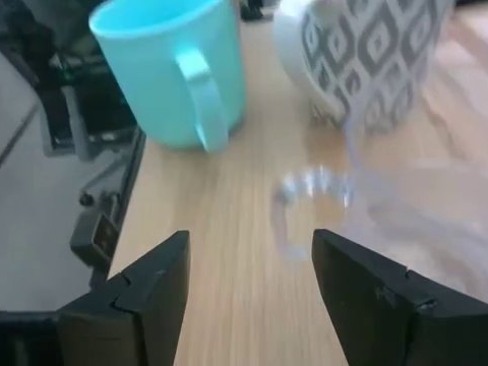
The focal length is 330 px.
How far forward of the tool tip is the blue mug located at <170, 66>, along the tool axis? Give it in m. 0.090m
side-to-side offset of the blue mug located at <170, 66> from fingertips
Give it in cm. Left 3.7cm
